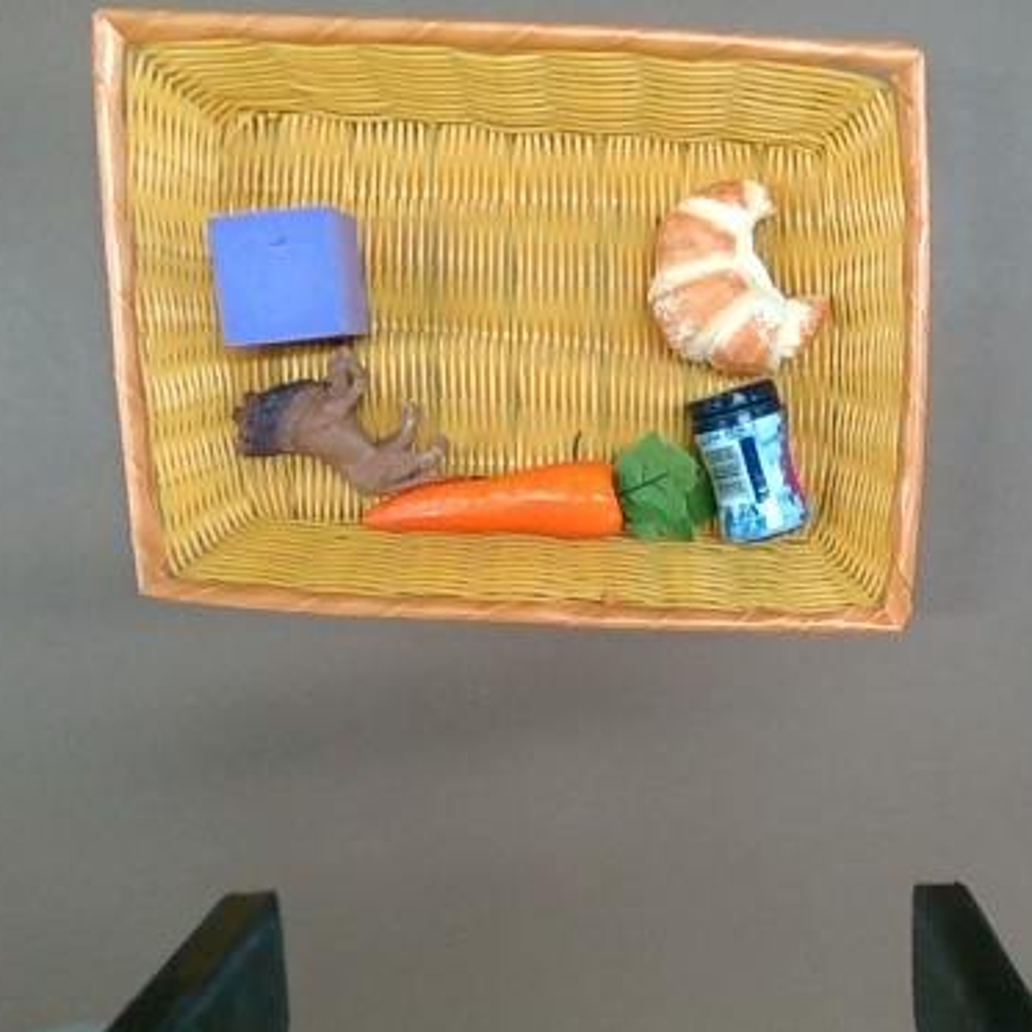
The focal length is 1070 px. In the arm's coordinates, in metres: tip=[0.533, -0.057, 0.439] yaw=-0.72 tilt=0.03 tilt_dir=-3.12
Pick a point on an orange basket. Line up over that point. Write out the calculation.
Orange basket: pixel (507, 53)
Spot straight below the gripper: (663, 523)
Error right in the image ≈ -0.071 m
Error up in the image ≈ 0.228 m
Image right, in the arm's axes = (cos(yaw), sin(yaw)) = (cos(-0.72), sin(-0.72)) = (0.752, -0.659)
Image up, in the arm's axes = (-sin(yaw), cos(yaw)) = (0.659, 0.752)
Move = error right × image right + error up × image up = -0.071 × (0.752, -0.659) + 0.228 × (0.659, 0.752) = (0.097, 0.218) m
New position = tip + move = (0.533, -0.057) + (0.097, 0.218) = (0.630, 0.161) m
Length of the move = √(0.097² + 0.218²) = 0.239 m
Lined up already (within 0.02 m)? 0.239 ≥ 0.02, so no
